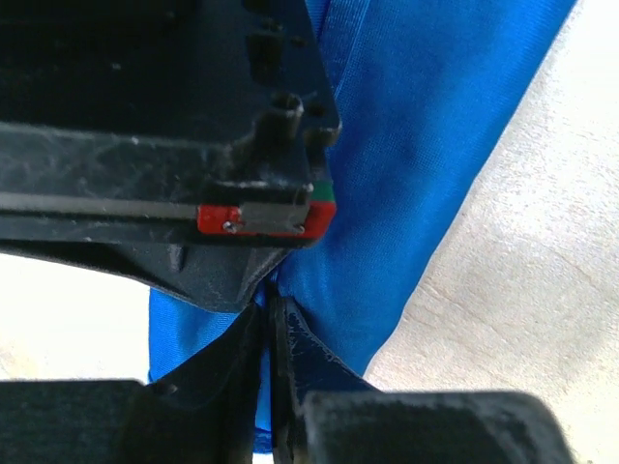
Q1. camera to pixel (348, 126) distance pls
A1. around 12.7cm

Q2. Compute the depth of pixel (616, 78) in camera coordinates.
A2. around 10.9cm

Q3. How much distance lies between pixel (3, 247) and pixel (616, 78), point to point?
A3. around 14.9cm

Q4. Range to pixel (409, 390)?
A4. around 16.6cm

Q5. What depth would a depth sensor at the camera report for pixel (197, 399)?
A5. around 6.7cm

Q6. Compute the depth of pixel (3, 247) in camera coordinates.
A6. around 8.0cm

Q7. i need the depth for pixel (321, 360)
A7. around 9.2cm

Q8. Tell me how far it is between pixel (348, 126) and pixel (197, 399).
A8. around 9.0cm

